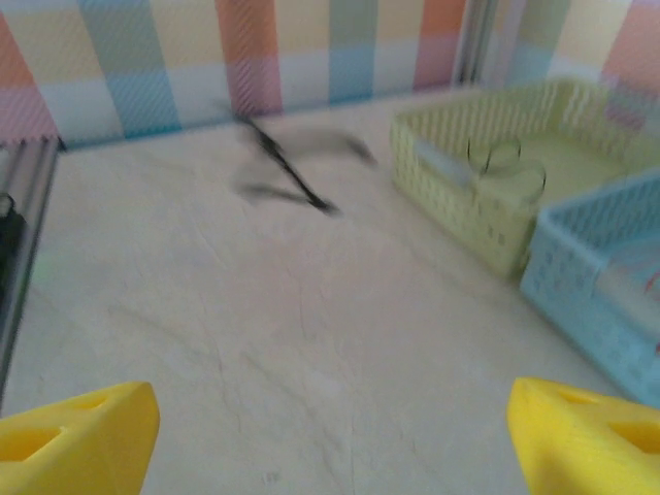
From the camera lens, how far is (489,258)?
36.9 cm

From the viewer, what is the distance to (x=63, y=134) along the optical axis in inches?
23.84

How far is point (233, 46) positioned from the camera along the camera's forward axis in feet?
2.02

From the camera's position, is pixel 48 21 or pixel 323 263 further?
pixel 48 21

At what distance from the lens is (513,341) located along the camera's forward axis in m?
0.32

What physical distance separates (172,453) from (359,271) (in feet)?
0.69

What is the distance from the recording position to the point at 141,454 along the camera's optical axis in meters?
0.09

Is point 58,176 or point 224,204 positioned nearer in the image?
point 224,204

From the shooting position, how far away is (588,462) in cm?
6.6

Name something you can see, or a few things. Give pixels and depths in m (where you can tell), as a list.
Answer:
- blue basket (603,268): 0.255 m
- pale green basket (454,206): 0.389 m
- black cable (284,165)

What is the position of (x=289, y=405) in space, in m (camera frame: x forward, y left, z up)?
(0.280, 0.025, -0.109)

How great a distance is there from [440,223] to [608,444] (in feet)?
1.23

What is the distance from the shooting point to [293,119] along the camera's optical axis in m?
0.63

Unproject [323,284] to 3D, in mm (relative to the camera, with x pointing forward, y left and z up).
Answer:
(367, 2, -32)

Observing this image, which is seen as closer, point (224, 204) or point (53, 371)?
point (53, 371)

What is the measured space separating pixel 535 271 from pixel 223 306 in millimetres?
259

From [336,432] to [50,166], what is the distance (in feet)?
1.69

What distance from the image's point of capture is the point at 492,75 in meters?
0.75
